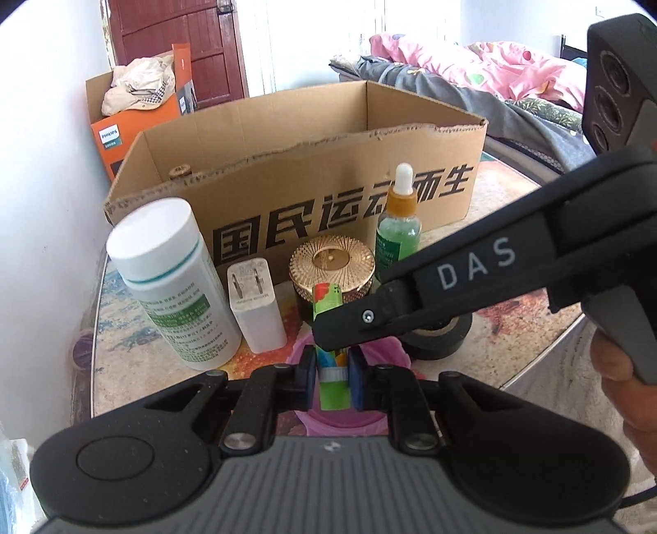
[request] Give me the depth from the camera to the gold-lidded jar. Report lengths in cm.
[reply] 20.2 centimeters
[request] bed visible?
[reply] yes
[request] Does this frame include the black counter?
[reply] no
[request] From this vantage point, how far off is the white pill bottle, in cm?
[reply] 14.1 centimeters
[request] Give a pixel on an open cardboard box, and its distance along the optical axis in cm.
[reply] (312, 164), 19.0 centimeters
